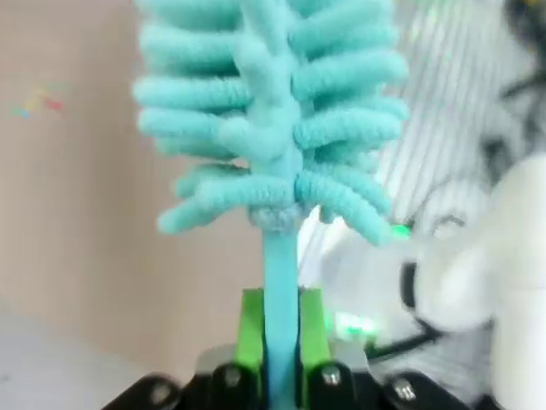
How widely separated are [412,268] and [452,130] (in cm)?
40.6

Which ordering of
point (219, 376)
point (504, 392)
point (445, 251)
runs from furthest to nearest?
point (445, 251) → point (504, 392) → point (219, 376)

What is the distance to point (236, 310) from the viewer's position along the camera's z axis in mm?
444

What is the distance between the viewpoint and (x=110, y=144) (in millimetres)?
417

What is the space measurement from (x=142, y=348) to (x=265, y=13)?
37.6 cm

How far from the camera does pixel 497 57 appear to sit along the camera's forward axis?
0.881m

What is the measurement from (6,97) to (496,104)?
893 millimetres

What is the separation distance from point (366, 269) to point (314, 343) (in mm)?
469

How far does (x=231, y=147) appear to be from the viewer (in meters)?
0.113

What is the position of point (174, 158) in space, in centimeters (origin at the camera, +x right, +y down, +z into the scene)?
(-10.0, -4.7, 43.9)

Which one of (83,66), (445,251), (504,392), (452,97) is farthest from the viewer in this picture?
(452,97)

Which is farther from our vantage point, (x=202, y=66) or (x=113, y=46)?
(x=113, y=46)

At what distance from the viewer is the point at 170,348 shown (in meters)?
0.415

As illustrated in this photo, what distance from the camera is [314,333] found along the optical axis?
0.131 m

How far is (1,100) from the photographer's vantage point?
37.7 centimetres

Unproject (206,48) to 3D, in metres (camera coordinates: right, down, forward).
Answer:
(-0.018, -0.042, 0.113)

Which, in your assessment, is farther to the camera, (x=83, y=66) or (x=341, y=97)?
(x=83, y=66)

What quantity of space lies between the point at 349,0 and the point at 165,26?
0.172 feet

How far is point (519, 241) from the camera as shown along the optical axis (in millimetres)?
356

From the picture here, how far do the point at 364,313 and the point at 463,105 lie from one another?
49.4 centimetres

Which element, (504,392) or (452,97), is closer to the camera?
(504,392)

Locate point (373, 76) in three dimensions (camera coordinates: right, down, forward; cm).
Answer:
(2.7, -3.5, 11.5)

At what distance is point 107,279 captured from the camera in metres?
0.400
